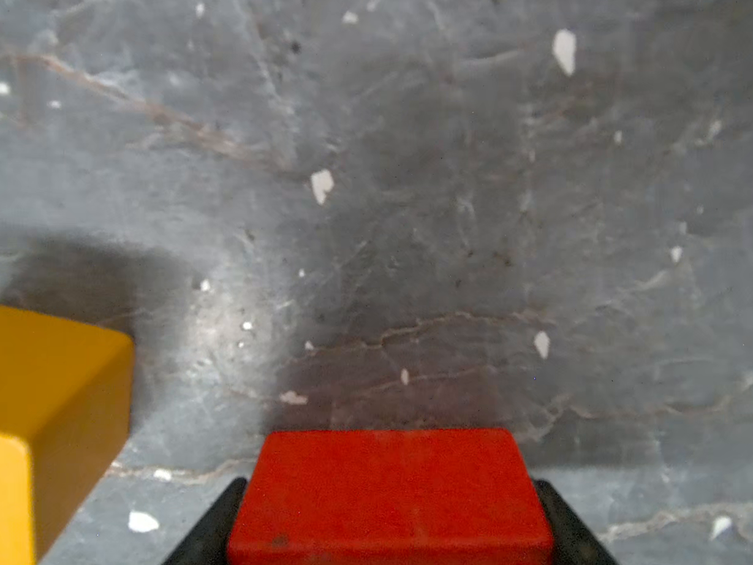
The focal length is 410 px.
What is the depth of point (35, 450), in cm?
6.5
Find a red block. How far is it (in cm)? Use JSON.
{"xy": [392, 531], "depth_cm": 7.4}
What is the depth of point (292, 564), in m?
0.071
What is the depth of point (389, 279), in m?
0.088
